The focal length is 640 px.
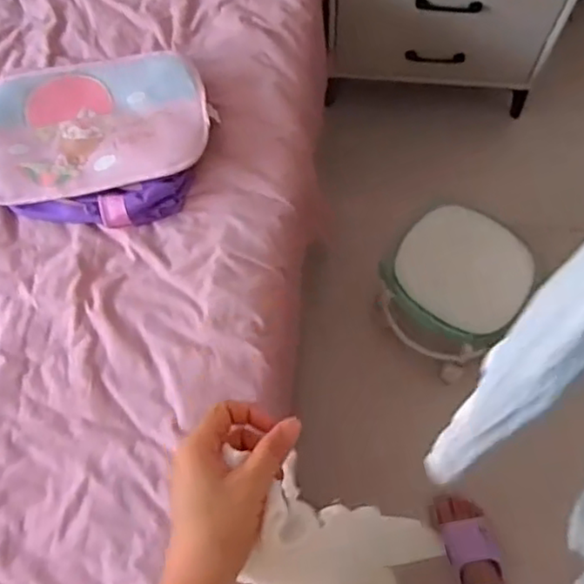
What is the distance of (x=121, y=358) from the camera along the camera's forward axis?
96.0 cm

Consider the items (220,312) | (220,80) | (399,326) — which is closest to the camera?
(220,312)

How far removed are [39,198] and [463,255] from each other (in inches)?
30.59

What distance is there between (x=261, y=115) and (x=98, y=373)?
0.486m

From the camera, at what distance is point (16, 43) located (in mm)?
1117

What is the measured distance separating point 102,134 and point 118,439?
0.474 meters

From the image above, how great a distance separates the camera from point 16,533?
0.884 meters

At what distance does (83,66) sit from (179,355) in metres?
0.506

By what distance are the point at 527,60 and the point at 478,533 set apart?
3.123 ft

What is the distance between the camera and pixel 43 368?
3.140ft

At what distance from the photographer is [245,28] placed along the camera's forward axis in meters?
1.111

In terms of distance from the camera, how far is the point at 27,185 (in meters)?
0.980

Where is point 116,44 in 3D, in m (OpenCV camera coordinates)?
(-0.317, -0.446, 1.117)

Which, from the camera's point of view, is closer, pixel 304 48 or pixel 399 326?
pixel 304 48

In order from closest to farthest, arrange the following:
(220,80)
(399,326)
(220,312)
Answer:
(220,312) < (220,80) < (399,326)

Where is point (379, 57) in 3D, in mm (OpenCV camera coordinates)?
(184, -509, 1353)

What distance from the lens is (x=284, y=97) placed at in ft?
3.479

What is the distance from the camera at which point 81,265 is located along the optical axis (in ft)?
3.271

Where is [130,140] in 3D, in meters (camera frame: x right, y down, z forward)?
(-0.258, -0.245, 1.004)

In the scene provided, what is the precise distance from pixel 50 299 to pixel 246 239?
31.5cm

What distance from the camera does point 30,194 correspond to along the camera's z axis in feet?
3.207

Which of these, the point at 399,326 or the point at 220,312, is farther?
the point at 399,326
